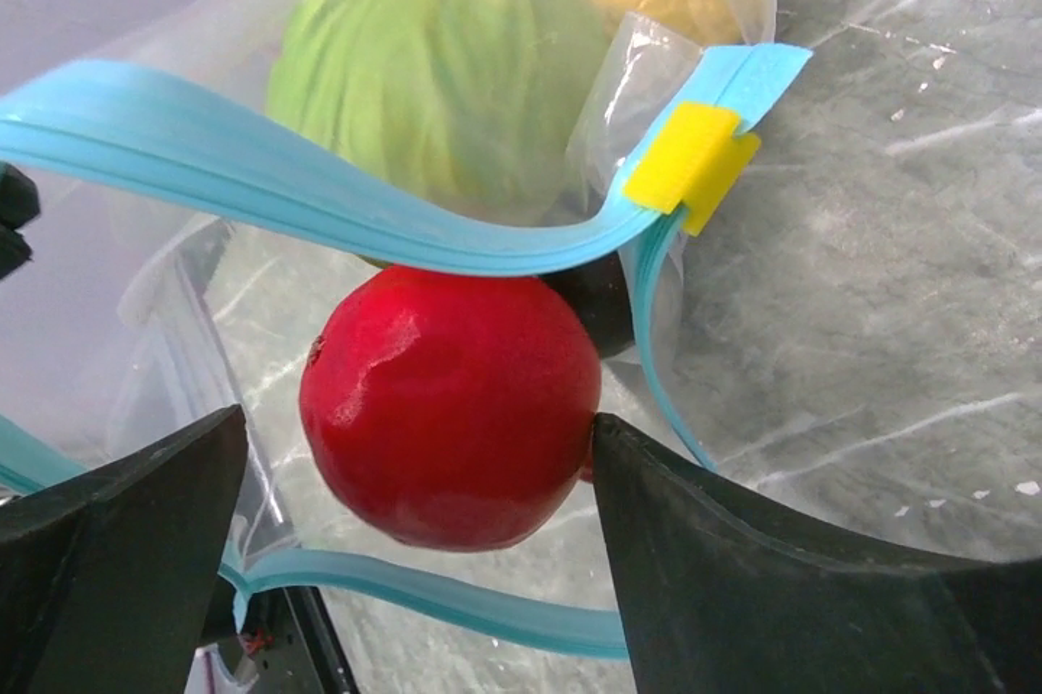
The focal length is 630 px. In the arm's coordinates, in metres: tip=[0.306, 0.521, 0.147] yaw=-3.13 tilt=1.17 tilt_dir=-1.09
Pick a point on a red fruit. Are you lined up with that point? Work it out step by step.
Red fruit: at (452, 376)
Spot straight below the gripper: (415, 422)
Error right in the picture ≈ 0.023 m
Error up in the picture ≈ 0.010 m
Picture right, in the arm's axes = (cos(yaw), sin(yaw)) = (cos(-3.13), sin(-3.13)) = (-1.000, -0.012)
Picture up, in the arm's axes = (-sin(yaw), cos(yaw)) = (0.012, -1.000)
Move = error right · picture right + error up · picture up = 0.023 · (-1.000, -0.012) + 0.010 · (0.012, -1.000) = (-0.023, -0.010) m
Goal = tip + move = (0.306, 0.521) + (-0.023, -0.010) = (0.283, 0.511) m
Length of the move = √((-0.023)² + (-0.010)²) = 0.025 m
Lined up (within 0.02 m)? 0.025 ≥ 0.02, so no
